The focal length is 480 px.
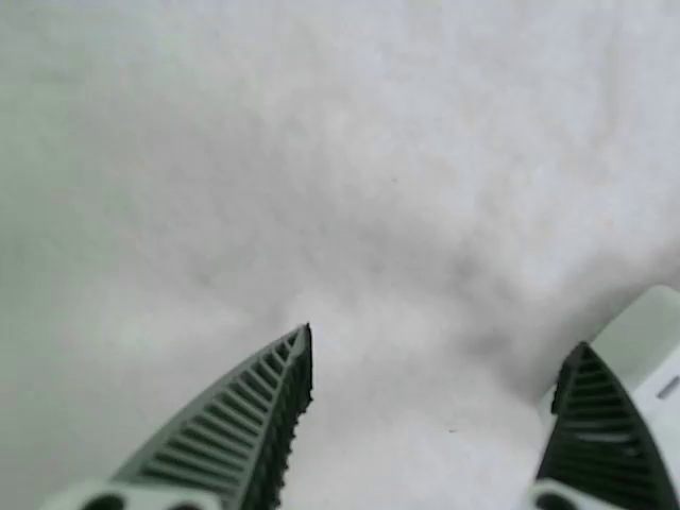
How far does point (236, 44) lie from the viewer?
109mm

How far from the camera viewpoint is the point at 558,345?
0.133 meters

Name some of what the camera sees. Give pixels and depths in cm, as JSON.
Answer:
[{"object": "table", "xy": [320, 159], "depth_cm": 11.8}]

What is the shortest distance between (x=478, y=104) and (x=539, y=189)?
0.026 m

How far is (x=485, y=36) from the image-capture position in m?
0.107

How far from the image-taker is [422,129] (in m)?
0.114

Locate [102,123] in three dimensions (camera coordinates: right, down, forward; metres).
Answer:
(-0.057, -0.032, 0.116)

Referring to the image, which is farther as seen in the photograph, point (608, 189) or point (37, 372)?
point (37, 372)

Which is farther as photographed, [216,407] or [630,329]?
[630,329]

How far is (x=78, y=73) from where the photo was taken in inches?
4.43

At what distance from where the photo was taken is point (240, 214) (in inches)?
4.84

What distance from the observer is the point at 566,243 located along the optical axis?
0.123 meters

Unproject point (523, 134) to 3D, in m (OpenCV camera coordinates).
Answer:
(0.043, -0.028, 0.114)

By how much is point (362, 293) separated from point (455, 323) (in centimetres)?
2.7

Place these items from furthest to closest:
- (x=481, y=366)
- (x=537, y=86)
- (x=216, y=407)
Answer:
(x=481, y=366) → (x=537, y=86) → (x=216, y=407)

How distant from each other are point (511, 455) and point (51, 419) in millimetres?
140

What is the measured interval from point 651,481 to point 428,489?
0.263 feet

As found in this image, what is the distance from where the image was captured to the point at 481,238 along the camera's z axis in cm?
12.3
